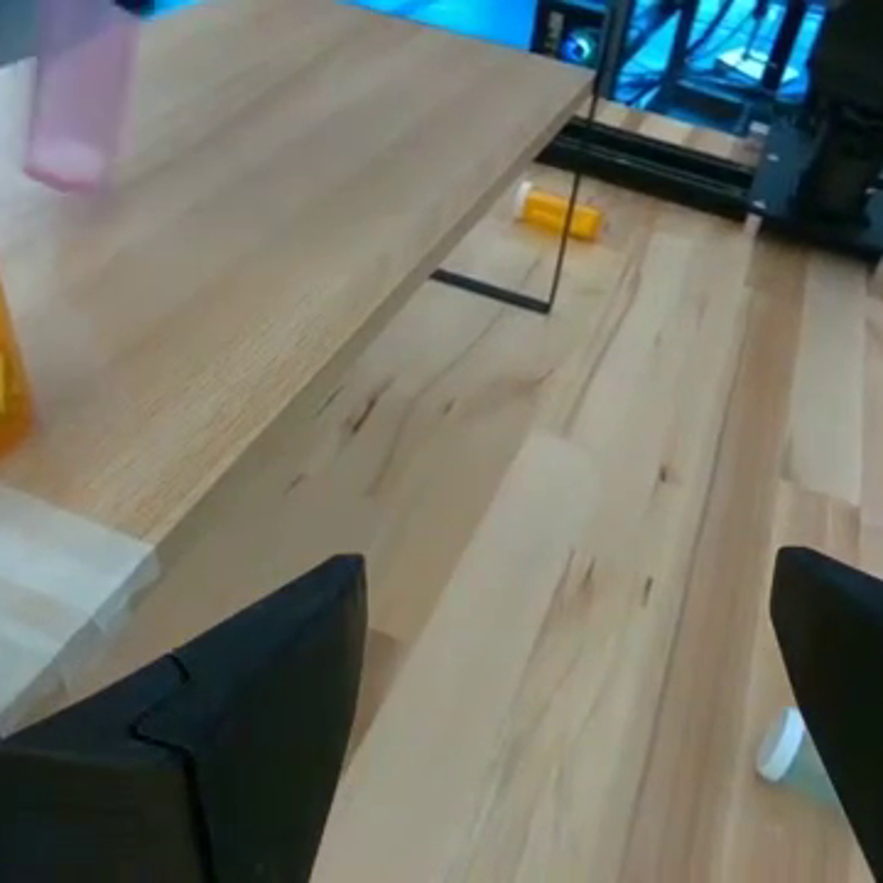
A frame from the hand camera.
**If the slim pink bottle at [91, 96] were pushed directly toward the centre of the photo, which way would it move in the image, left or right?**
right

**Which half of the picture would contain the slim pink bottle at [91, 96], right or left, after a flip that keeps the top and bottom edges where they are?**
right

